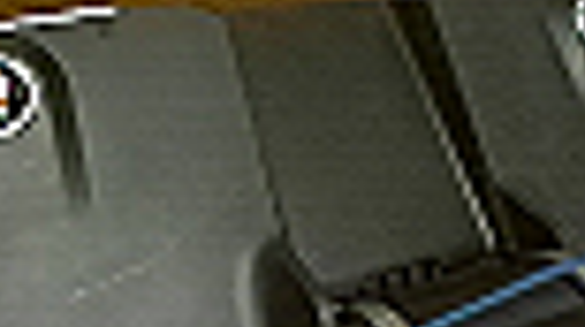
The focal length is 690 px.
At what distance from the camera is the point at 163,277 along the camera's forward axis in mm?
452

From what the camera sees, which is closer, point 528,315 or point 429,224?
point 528,315

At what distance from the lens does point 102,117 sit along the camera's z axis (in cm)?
46.7

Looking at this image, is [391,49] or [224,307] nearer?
[224,307]

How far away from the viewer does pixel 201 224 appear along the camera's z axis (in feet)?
1.538

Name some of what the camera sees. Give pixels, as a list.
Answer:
- thin blue cable (550,277)

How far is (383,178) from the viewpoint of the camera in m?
0.564

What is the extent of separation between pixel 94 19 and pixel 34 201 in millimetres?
138

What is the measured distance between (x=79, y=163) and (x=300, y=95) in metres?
0.194

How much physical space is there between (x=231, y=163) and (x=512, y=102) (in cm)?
26.1

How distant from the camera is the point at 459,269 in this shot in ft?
1.691

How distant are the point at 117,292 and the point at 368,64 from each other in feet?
0.965

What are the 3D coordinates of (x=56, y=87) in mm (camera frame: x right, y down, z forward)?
(-159, -52, 461)

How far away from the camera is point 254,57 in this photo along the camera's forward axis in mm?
574

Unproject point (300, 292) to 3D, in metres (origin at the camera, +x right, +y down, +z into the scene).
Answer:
(0.005, 0.085, 0.467)

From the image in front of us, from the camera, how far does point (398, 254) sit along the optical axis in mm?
545

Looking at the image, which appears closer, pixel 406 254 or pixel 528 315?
pixel 528 315

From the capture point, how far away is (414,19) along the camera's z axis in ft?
2.026
